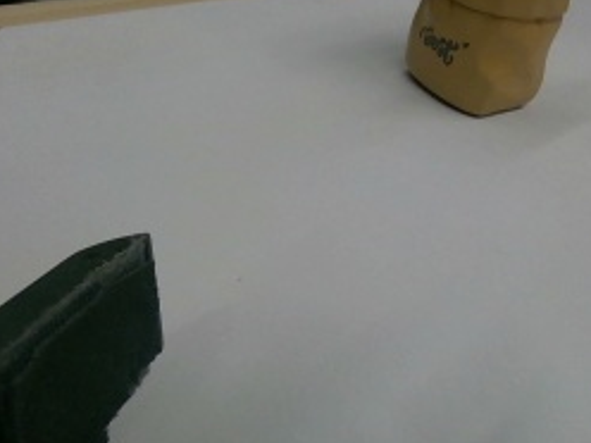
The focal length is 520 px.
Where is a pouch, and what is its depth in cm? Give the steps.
Position in the image: (484, 25)
Edge pixels: (421, 5), (546, 50)
Apparent span = √((546 − 421)² + (50 − 5)²) = 133 px
Real span ≈ 7.5 cm
Distance = focal length × real span / apparent span = 520 × 7.5 / 133 = 29.3 cm
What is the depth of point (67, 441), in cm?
6.5
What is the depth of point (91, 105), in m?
0.256
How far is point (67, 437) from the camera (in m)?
0.065
